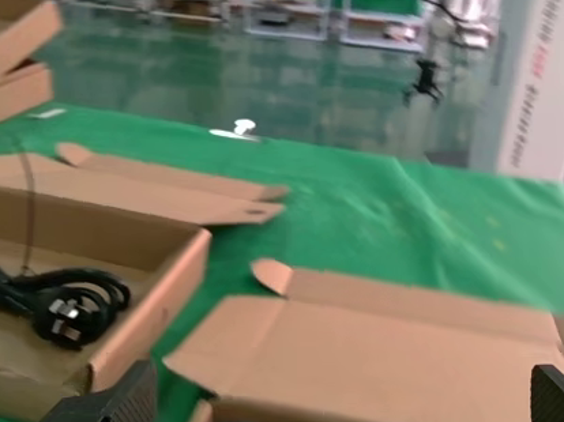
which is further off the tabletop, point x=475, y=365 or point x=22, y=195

point x=22, y=195

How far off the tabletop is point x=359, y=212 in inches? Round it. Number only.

0

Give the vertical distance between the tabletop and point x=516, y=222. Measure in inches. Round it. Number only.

0

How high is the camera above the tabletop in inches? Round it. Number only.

11

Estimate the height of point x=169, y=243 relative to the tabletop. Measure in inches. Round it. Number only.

1

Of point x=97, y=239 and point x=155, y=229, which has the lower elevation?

point x=97, y=239

